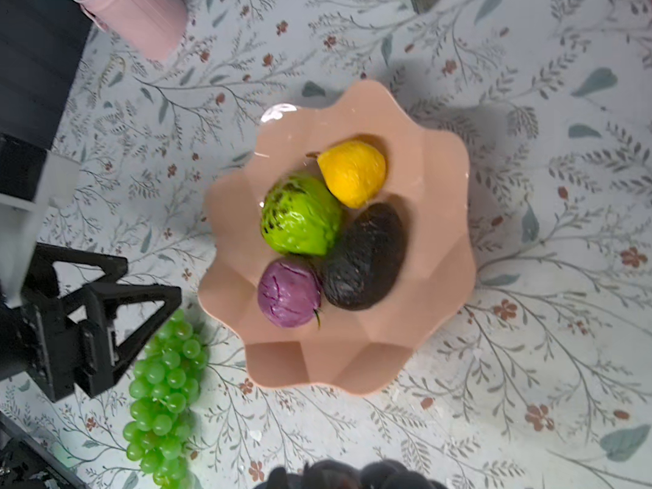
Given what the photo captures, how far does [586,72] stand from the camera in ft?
1.141

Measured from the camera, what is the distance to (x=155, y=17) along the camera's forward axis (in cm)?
52.7

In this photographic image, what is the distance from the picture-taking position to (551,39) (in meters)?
0.365

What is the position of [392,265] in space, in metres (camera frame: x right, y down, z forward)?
(0.053, 0.016, 0.339)

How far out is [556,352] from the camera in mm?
312

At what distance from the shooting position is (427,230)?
347 mm

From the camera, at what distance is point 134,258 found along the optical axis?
514mm

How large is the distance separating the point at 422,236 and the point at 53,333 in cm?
27.3

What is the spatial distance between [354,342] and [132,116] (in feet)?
1.487

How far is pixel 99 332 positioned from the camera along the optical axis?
24.1 centimetres

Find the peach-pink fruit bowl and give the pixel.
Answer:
(434, 204)

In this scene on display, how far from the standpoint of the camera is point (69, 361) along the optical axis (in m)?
0.239

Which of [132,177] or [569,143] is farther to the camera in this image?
[132,177]

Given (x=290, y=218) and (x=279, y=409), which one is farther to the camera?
(x=279, y=409)

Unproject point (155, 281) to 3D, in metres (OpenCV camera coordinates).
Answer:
(-0.211, 0.042, 0.489)

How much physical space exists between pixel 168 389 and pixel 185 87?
1.191ft

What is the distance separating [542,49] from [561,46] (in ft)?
0.046
